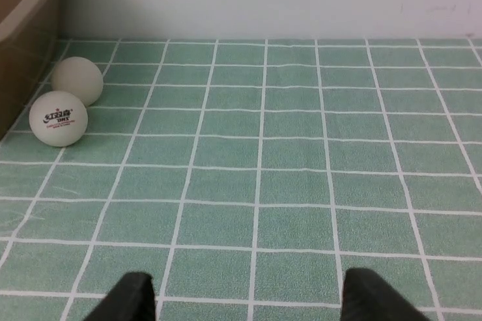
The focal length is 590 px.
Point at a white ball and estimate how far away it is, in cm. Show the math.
Pixel: (75, 74)
Endpoints: (55, 66), (101, 90)
Size in pixels = √((101 − 55)² + (90 − 66)²) = 52 px
Physical size ≈ 3.9 cm
Distance from the camera = focal length × physical size / size in pixels = 590 × 3.9 / 52 = 44.2 cm
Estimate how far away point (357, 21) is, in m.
0.555
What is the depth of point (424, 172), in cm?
39.2
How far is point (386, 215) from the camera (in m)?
0.358
